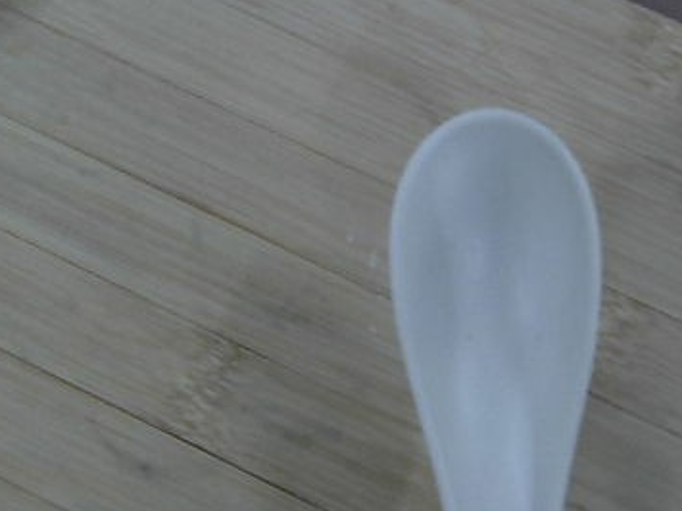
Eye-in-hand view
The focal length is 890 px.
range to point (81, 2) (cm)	21.0
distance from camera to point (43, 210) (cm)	20.2
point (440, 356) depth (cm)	15.9
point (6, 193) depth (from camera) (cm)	20.3
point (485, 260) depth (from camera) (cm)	16.4
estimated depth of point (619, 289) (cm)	18.8
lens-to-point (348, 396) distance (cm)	18.9
